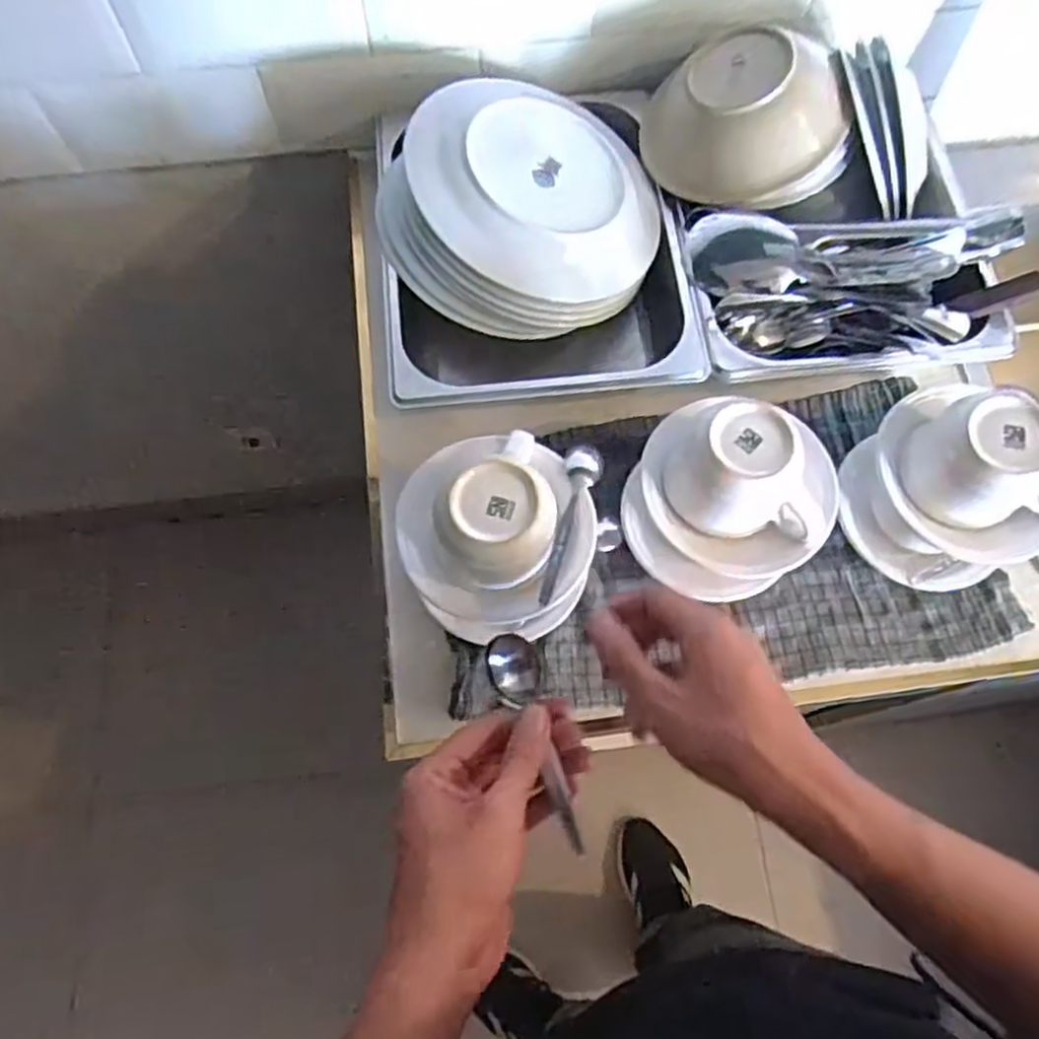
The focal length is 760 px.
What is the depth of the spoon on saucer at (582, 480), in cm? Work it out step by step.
Edge pixels: (576, 447), (547, 606)
Real span: about 11.6 cm
Apparent span = sqrt((576 - 547)^2 + (606 - 447)^2) = 162 px
Distance from the camera = focal length * real span / apparent span = 760 * 11.6 / 162 = 54.4 cm
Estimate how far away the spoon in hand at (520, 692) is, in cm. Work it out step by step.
Edge pixels: (523, 638), (573, 850)
Real span: about 12.7 cm
Apparent span = sqrt((573 - 523)^2 + (850 - 638)^2) = 218 px
Distance from the camera = focal length * real span / apparent span = 760 * 12.7 / 218 = 44.3 cm
